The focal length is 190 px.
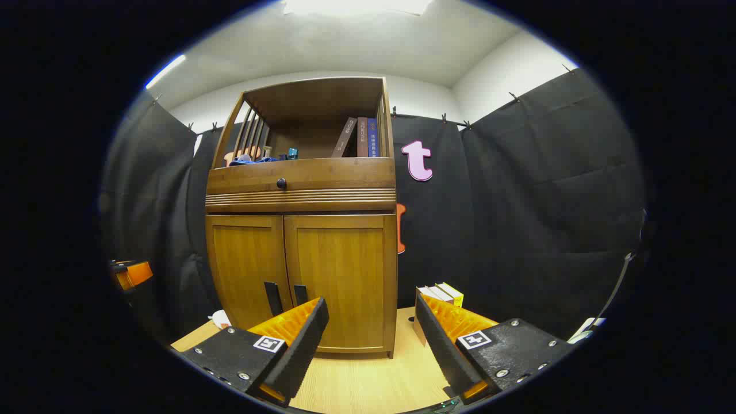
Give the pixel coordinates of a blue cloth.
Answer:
(248,161)

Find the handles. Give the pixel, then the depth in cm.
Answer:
(301, 292), 43.3 cm

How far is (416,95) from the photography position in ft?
5.866

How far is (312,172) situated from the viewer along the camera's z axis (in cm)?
46.0

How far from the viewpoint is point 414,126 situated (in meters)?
1.169

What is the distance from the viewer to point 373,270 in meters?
0.465

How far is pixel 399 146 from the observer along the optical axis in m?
1.118

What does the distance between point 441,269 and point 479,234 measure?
0.374 metres

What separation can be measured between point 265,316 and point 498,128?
164.0 cm

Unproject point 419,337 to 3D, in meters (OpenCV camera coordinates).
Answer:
(0.226, 0.648, 0.630)

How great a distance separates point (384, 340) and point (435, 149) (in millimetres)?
1260

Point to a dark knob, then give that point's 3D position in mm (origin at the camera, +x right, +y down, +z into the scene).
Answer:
(281, 184), at (-227, -80, 432)

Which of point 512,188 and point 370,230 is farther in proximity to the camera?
point 512,188

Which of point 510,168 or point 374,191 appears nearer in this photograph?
point 374,191

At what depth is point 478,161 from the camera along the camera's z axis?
1.111m

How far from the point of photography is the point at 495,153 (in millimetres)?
957

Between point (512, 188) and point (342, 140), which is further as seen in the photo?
point (512, 188)

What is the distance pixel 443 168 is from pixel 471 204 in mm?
347

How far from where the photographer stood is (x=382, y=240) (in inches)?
18.53

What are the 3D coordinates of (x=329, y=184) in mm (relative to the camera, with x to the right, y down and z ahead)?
(-104, -78, 461)
